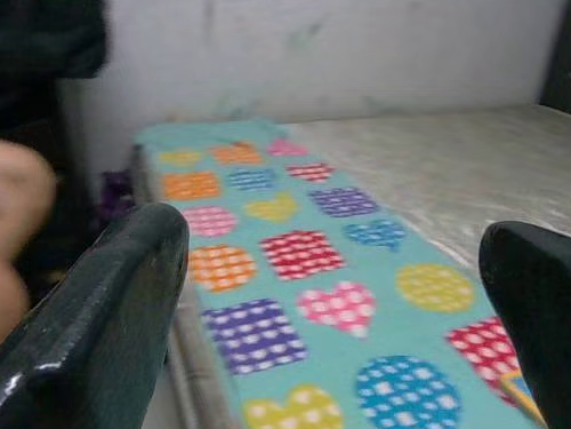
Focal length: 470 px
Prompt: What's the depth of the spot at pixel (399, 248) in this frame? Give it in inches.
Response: In camera coordinates, the spot at pixel (399, 248) has a depth of 34.8 inches.

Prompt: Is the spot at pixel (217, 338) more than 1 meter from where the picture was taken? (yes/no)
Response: No

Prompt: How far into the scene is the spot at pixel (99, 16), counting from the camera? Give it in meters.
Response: From where the picture was taken, the spot at pixel (99, 16) is about 1.009 meters away.

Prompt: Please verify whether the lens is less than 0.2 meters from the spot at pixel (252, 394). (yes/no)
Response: No

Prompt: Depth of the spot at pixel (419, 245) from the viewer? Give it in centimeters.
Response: The distance between the lens and the spot at pixel (419, 245) is 89.5 centimeters.

